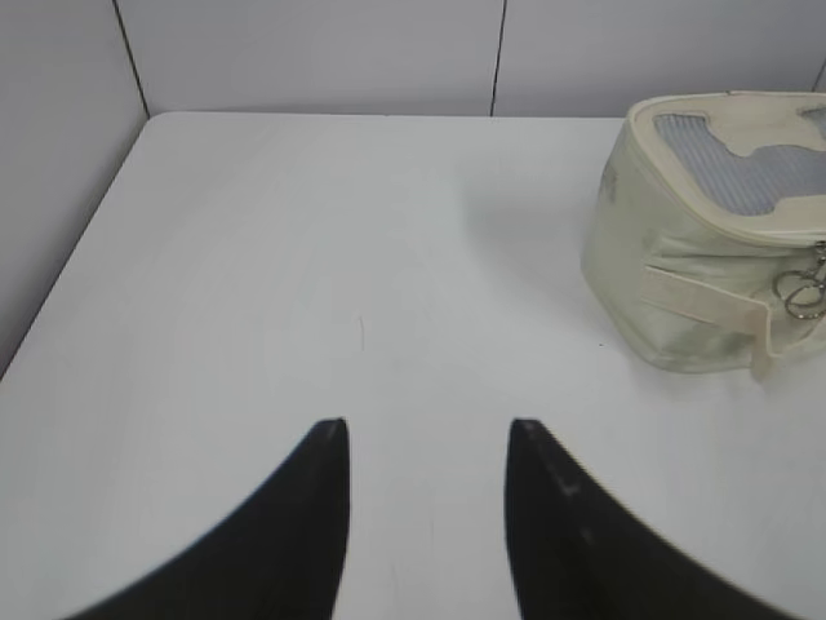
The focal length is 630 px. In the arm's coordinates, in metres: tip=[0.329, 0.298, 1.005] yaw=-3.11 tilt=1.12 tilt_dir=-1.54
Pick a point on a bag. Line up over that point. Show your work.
Bag: pixel (711, 239)
Where the gripper would land: below the picture
Error right in the picture ≈ 0.177 m
Error up in the picture ≈ 0.232 m
Picture right, in the arm's axes = (cos(yaw), sin(yaw)) = (cos(-3.11), sin(-3.11)) = (-1.000, -0.032)
Picture up, in the arm's axes = (-sin(yaw), cos(yaw)) = (0.032, -1.000)
Move = error right * picture right + error up * picture up = 0.177 * (-1.000, -0.032) + 0.232 * (0.032, -1.000) = (-0.170, -0.238) m
Target = tip + move = (0.329, 0.298) + (-0.170, -0.238) = (0.159, 0.060) m
Length of the move = sqrt((-0.170)^2 + (-0.238)^2) = 0.292 m
Lined up already (within 0.02 m)? 0.292 >= 0.02, so no
